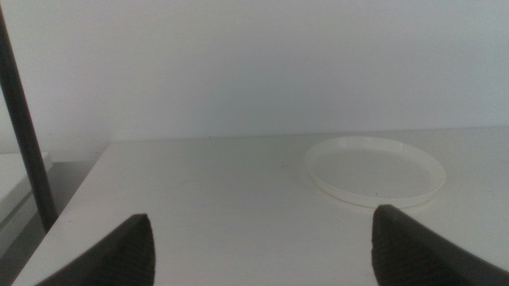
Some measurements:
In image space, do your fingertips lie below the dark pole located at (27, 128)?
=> yes
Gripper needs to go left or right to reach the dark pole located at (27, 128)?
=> left
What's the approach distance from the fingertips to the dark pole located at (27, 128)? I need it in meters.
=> approximately 0.282 meters
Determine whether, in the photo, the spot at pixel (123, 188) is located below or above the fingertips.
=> above
